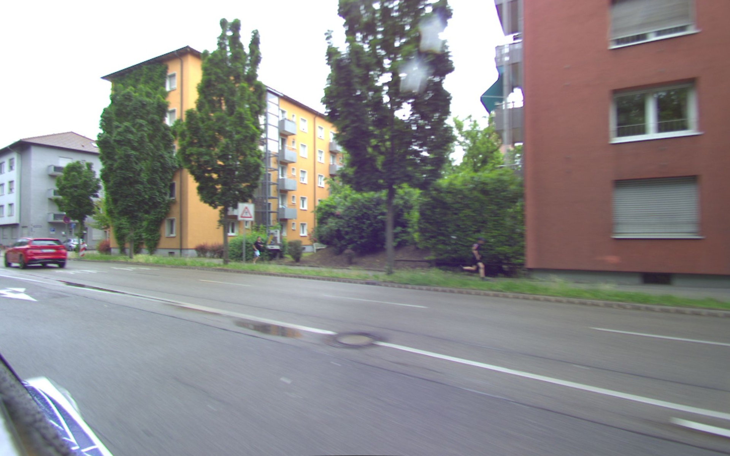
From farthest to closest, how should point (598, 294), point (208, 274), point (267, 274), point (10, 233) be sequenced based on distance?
point (10, 233), point (208, 274), point (267, 274), point (598, 294)

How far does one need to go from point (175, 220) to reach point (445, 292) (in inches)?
968

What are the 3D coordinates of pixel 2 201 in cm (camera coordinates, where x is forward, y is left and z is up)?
(5179, 4867, 330)

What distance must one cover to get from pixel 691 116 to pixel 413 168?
7.97 meters

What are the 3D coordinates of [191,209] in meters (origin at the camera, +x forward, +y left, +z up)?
(28.58, 12.65, 1.26)

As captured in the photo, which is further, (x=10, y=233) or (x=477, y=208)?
(x=10, y=233)

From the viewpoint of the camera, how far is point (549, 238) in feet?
39.0

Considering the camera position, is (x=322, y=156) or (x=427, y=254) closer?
(x=427, y=254)

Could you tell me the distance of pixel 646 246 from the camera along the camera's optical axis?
35.1ft

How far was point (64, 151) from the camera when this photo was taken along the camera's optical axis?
49.2 m

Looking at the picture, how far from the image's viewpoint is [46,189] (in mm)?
48058

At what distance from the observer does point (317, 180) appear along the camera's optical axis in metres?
43.2

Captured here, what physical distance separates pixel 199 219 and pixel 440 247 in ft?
70.7

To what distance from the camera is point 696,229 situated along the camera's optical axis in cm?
1039

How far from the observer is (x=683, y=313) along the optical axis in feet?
24.9

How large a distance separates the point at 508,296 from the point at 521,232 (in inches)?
128

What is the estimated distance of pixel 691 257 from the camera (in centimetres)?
1026

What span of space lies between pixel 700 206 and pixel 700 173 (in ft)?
2.84

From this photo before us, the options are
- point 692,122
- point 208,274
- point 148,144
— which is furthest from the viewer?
point 148,144

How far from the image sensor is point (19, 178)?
161 ft

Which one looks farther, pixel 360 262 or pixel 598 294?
pixel 360 262

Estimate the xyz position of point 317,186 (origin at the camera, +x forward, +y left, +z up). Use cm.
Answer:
(4316, 477, 445)

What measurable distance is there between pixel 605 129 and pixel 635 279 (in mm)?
4344
